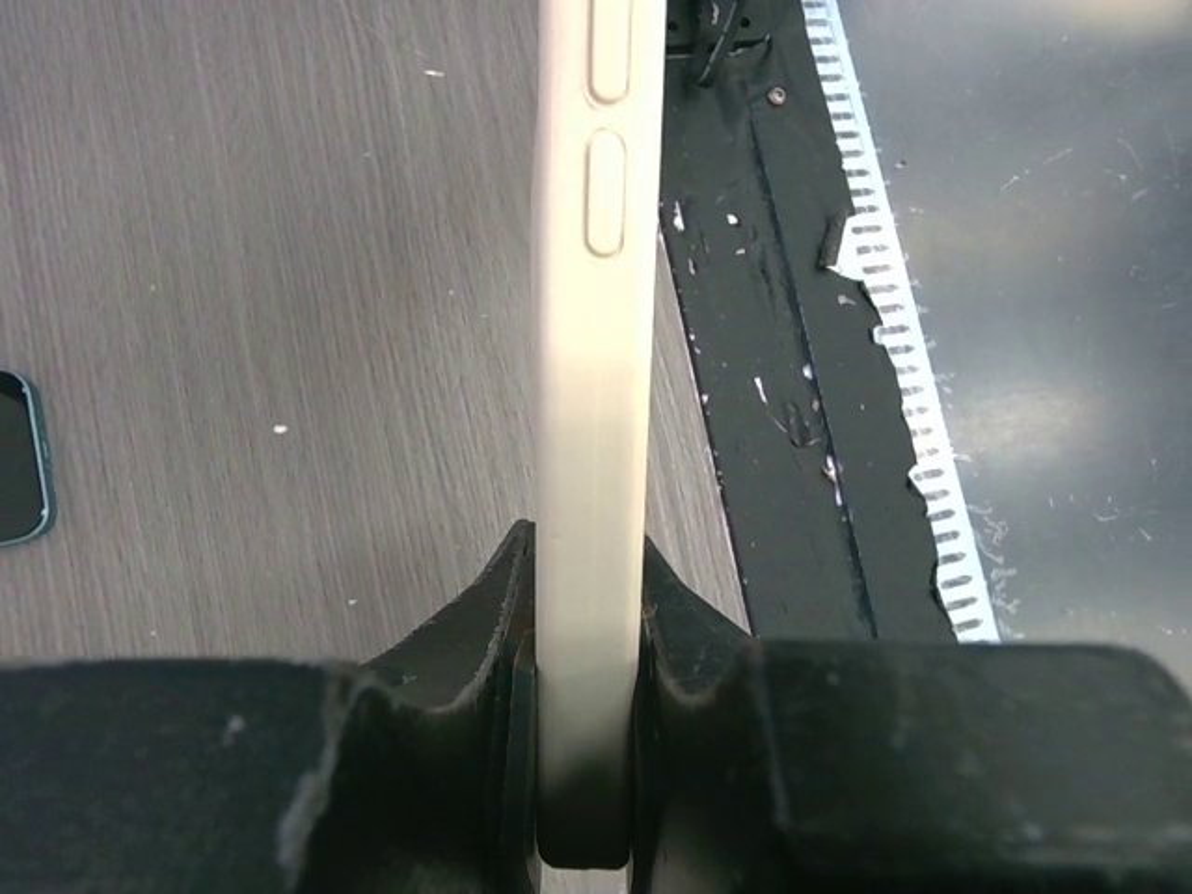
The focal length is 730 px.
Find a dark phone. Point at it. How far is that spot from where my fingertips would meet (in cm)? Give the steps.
Where the fingertips would meet: pixel (581, 540), depth ≈ 14.9 cm
Dark phone: pixel (27, 498), depth ≈ 28.8 cm
Forward = object depth - fingertip depth = 28.8 - 14.9 = 13.9 cm
Right of the fingertips ≈ -22.4 cm
Down from the fingertips ≈ 0.1 cm
Distance = √(forward² + right² + down²) = √(13.9² + (-22.4)² + 0.1²) = 26.4 cm
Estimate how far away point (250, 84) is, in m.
0.332
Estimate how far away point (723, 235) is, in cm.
36.7
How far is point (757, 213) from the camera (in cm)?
37.3
